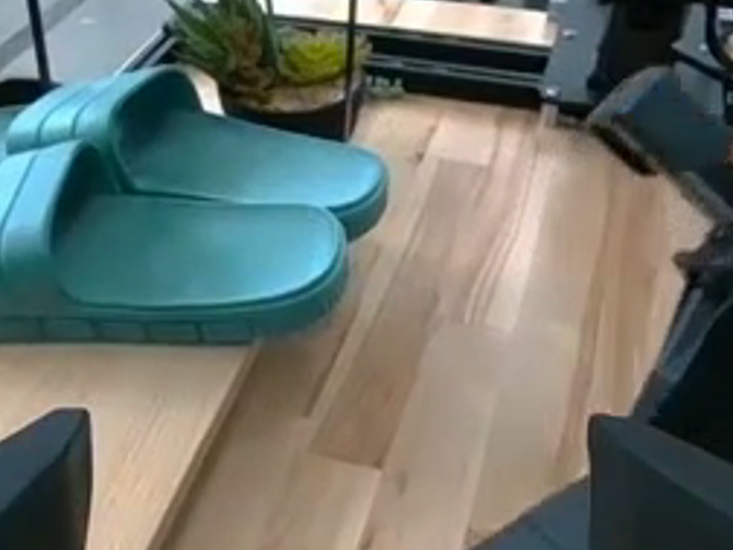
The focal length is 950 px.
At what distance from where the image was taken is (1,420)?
410 mm

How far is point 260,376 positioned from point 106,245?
0.108m

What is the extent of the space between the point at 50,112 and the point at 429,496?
0.299 metres

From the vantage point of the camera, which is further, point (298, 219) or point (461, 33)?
point (461, 33)

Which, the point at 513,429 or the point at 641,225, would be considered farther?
the point at 641,225

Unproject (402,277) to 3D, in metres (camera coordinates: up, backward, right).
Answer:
(-0.002, -0.577, 0.020)

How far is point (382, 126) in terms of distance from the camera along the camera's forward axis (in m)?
0.723

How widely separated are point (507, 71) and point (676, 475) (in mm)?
703

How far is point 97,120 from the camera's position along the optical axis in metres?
0.507

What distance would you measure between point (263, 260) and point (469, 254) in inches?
6.99

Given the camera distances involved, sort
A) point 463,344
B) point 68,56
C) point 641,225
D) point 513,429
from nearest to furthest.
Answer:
point 513,429 → point 463,344 → point 641,225 → point 68,56

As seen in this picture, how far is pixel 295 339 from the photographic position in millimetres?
529

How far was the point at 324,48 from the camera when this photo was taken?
2.125ft

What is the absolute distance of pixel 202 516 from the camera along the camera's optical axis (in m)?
0.431

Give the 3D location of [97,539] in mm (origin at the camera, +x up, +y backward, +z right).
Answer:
(-106, -367, -108)

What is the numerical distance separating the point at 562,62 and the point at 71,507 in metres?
0.716

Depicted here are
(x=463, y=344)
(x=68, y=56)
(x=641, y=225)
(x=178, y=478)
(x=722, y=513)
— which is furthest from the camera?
(x=68, y=56)

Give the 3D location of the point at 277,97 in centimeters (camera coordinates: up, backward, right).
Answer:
(11.8, -62.8, -6.0)

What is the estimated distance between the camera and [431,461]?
465 mm

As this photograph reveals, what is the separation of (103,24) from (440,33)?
2.359 meters

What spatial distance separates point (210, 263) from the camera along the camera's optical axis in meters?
0.462

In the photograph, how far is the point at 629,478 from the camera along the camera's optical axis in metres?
0.096

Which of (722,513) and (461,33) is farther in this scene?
(461,33)
